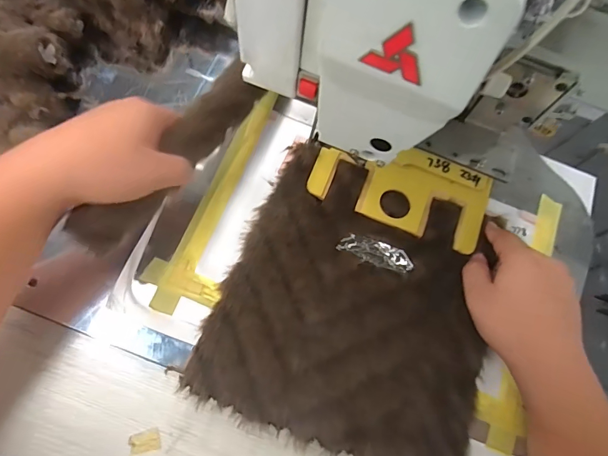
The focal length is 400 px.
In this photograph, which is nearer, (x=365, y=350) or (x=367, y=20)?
(x=367, y=20)

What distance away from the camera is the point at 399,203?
407mm

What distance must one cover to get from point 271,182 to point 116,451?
0.920ft

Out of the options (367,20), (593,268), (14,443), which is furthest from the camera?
(593,268)

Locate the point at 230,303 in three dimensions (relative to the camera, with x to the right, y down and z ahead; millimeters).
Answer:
(-65, 68, 354)

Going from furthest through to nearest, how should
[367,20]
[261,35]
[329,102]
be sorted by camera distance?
[329,102] → [261,35] → [367,20]

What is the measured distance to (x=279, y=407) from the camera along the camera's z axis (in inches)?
13.10

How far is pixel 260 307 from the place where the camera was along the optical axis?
13.98 inches

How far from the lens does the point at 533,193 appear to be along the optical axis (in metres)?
0.444

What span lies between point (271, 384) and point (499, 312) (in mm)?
204

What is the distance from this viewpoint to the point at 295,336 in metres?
0.351

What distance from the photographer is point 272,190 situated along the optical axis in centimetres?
40.0

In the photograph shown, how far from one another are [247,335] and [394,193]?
8.04 inches

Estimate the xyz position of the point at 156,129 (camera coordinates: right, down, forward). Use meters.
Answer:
(-0.117, -0.078, 0.318)

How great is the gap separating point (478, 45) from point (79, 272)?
381 mm

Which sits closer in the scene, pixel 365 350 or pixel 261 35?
pixel 261 35

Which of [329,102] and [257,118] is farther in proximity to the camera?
[257,118]

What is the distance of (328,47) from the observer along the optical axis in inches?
9.43

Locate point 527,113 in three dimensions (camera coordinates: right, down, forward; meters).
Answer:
(0.229, -0.117, 0.405)

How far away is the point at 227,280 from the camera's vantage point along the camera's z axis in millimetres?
372

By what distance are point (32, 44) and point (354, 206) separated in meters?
0.332

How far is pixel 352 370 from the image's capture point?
34.8 cm

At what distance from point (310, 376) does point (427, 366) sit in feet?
0.343
